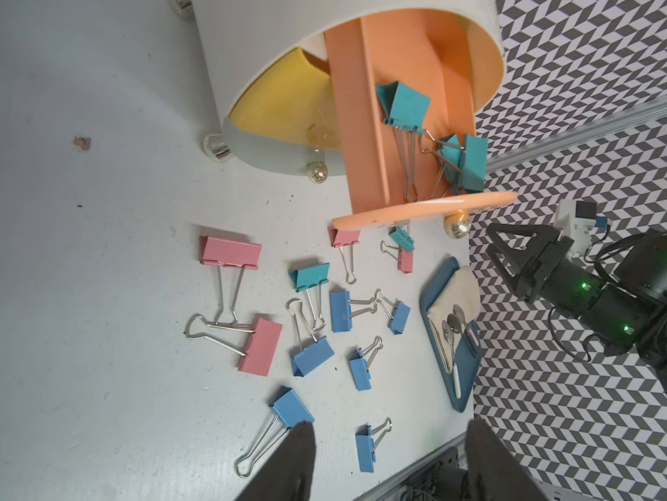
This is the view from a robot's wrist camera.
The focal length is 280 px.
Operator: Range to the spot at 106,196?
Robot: About 0.249 m
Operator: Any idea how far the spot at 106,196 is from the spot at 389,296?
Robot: About 0.392 m
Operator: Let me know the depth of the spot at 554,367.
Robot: About 0.644 m
